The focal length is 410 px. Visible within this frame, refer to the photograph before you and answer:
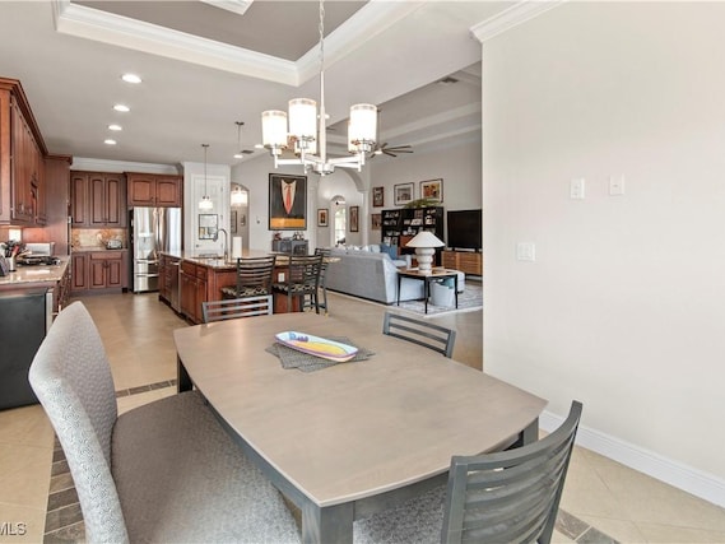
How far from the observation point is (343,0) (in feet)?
9.58

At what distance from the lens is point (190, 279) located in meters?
5.08

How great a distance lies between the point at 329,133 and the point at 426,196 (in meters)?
3.18

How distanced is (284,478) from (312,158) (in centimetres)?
181

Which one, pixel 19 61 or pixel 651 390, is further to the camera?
pixel 19 61

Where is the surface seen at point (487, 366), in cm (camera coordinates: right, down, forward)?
(88, 67, 297)

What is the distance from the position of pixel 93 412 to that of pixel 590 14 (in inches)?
117

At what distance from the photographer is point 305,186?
11.8 m

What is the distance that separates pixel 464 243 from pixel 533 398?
8.64m

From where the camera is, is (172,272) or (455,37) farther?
(172,272)

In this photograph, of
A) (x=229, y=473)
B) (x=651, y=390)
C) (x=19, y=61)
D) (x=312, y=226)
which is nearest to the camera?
(x=229, y=473)

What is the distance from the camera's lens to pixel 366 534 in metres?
1.07

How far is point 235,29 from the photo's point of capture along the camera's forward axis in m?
3.30

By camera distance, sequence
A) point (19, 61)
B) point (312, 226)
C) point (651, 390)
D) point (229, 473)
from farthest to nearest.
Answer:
1. point (312, 226)
2. point (19, 61)
3. point (651, 390)
4. point (229, 473)

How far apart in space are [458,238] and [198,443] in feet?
29.5

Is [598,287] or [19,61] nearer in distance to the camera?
[598,287]

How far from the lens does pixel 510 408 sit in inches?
48.3

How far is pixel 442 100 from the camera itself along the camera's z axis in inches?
279

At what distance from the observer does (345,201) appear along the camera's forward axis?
13.2m

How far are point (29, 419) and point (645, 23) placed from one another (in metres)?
4.22

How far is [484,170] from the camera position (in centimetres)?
291

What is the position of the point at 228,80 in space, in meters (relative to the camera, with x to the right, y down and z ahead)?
(-1.28, -1.82, 3.89)

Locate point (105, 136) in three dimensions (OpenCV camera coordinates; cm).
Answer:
(-388, -203, 607)
